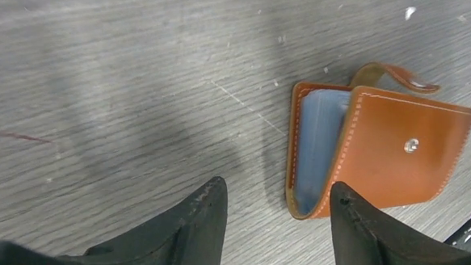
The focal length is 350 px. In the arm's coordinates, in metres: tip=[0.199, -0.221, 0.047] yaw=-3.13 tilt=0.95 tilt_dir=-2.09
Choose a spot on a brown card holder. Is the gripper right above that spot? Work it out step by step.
Brown card holder: pixel (405, 130)
Spot straight below the gripper: (240, 174)
Offset right in the image ≈ 0.073 m
Offset up in the image ≈ 0.022 m
Image right, in the arm's axes = (cos(yaw), sin(yaw)) = (cos(-3.13), sin(-3.13)) = (-1.000, -0.012)
Image up, in the arm's axes = (-sin(yaw), cos(yaw)) = (0.012, -1.000)
Move = offset right × image right + offset up × image up = 0.073 × (-1.000, -0.012) + 0.022 × (0.012, -1.000) = (-0.073, -0.023) m
Goal = tip + move = (0.199, -0.221) + (-0.073, -0.023) = (0.126, -0.244) m
Length of the move = √((-0.073)² + (-0.023)²) = 0.077 m
Lined up (within 0.02 m)? 0.077 ≥ 0.02, so no
